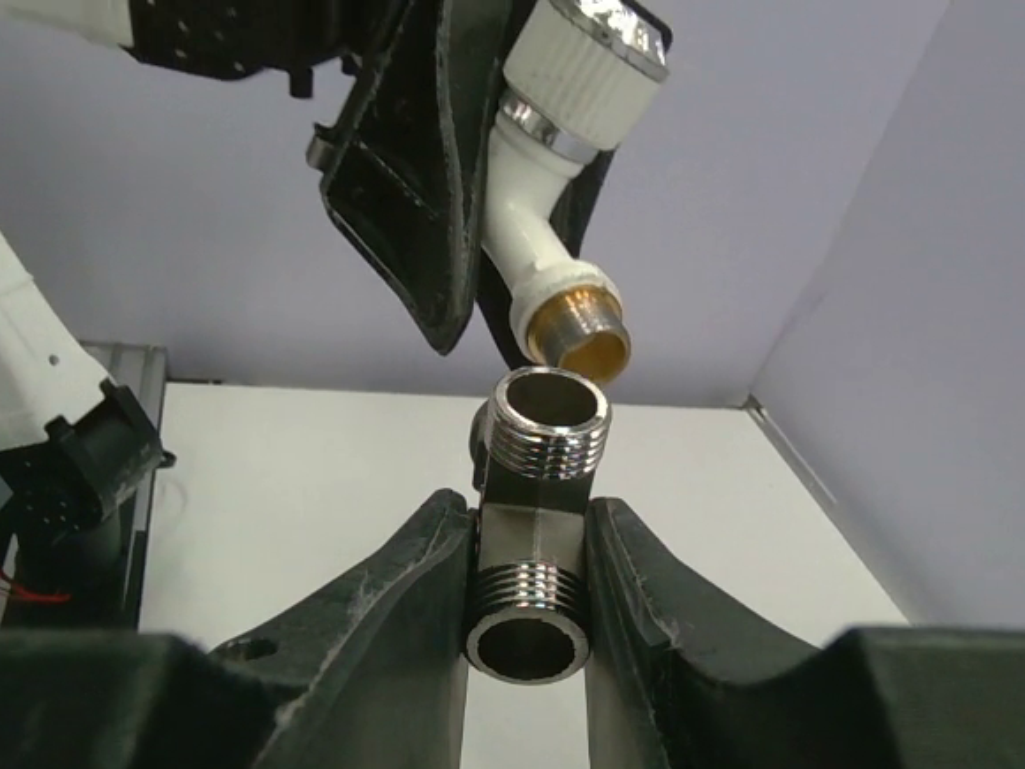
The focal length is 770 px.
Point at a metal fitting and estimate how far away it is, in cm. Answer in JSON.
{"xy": [543, 416], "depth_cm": 14.0}
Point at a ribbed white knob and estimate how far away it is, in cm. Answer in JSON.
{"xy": [585, 66], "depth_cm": 18.8}
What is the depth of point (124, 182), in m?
0.665
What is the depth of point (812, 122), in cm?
81.2
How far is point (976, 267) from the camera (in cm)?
74.1
